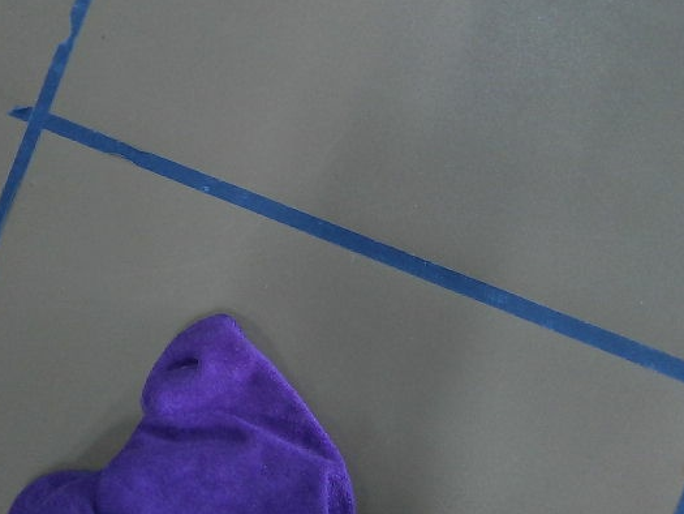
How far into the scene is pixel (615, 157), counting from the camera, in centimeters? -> around 30 centimetres
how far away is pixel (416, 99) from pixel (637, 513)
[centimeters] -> around 24 centimetres
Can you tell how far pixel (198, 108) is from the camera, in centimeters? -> around 34 centimetres
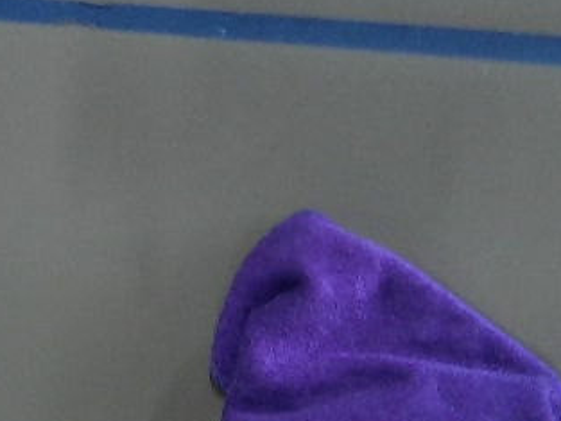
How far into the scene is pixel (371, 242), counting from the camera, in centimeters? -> around 29 centimetres
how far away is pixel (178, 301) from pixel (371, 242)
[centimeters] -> around 7 centimetres
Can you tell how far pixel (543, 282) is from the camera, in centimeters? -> around 29 centimetres
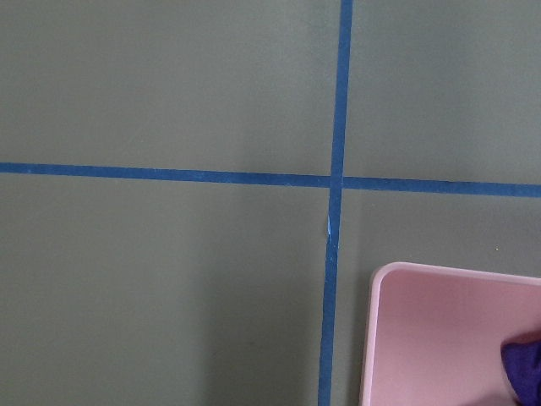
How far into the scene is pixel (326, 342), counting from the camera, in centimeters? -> around 32 centimetres
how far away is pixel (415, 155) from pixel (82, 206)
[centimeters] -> around 30 centimetres
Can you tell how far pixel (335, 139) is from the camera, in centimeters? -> around 33 centimetres
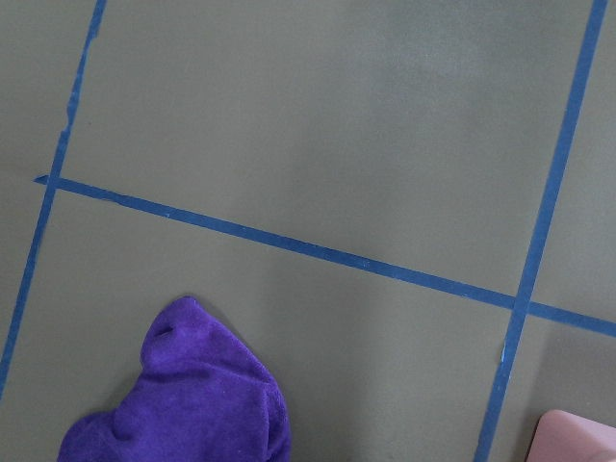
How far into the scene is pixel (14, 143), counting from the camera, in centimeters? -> around 40 centimetres
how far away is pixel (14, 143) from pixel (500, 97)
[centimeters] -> around 42 centimetres
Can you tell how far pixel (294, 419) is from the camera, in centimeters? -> around 36 centimetres
